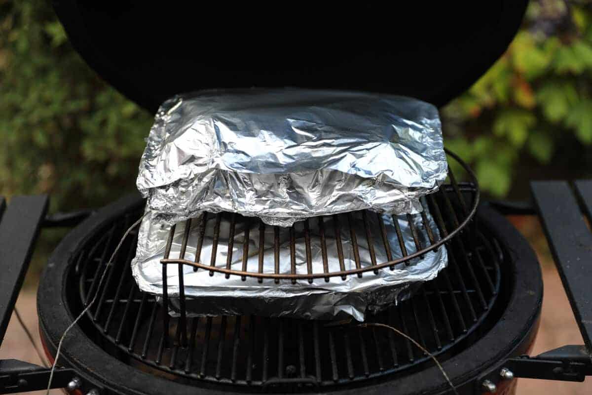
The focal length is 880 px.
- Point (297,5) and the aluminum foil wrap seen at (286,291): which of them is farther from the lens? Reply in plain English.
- Of the pair point (297,5) and the aluminum foil wrap seen at (286,291), the one farther out is point (297,5).
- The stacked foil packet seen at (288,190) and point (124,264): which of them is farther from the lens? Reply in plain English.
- Of the pair the stacked foil packet seen at (288,190) and point (124,264), the one farther out is point (124,264).
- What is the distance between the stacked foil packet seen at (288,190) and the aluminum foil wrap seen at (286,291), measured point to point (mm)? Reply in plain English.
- The vector from the stacked foil packet seen at (288,190) to the aluminum foil wrap seen at (286,291) has a length of 104 millimeters.
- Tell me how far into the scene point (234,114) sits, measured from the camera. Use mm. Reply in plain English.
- Point (234,114) sits 979 millimeters from the camera.
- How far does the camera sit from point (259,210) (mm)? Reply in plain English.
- Judging by eye, point (259,210) is 899 millimeters from the camera.
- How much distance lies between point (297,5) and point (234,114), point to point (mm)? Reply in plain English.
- Point (297,5) and point (234,114) are 206 millimeters apart.
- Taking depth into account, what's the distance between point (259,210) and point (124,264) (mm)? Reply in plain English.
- Between point (259,210) and point (124,264), the distance is 274 millimeters.
